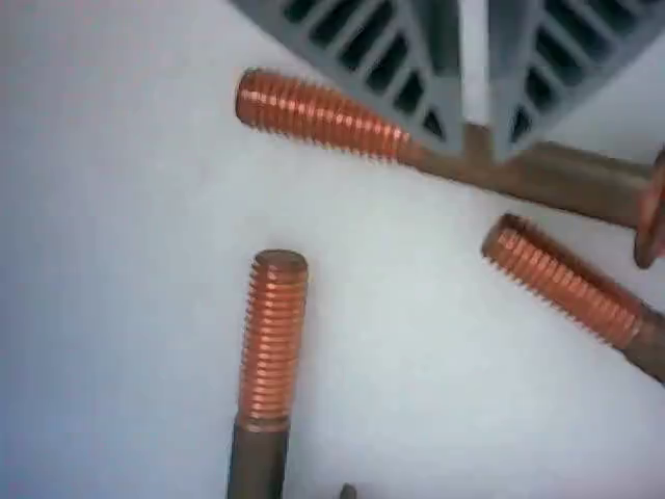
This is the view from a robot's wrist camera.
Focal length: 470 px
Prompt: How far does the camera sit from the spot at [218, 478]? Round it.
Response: Depth: 16 cm.

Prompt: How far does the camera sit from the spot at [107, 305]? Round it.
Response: Depth: 17 cm.

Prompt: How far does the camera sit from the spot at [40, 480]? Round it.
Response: Depth: 15 cm.

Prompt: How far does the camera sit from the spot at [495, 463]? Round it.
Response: Depth: 16 cm.

